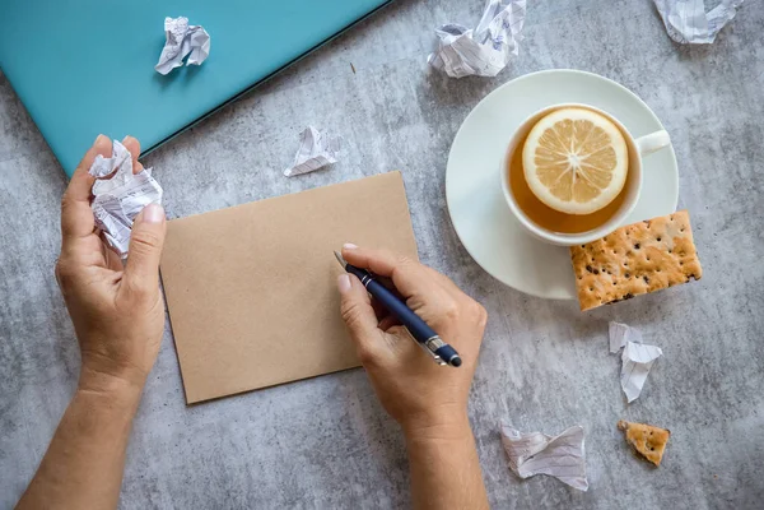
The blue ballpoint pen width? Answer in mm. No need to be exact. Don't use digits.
Ten millimetres.

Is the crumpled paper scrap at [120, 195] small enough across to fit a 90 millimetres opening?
Yep.

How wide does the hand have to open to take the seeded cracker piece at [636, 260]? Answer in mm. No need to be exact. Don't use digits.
Forty-five millimetres.

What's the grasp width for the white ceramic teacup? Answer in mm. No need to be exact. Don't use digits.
Eighty-five millimetres.

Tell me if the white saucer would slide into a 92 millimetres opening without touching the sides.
Nope.

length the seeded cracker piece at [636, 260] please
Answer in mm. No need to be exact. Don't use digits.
Eighty millimetres.

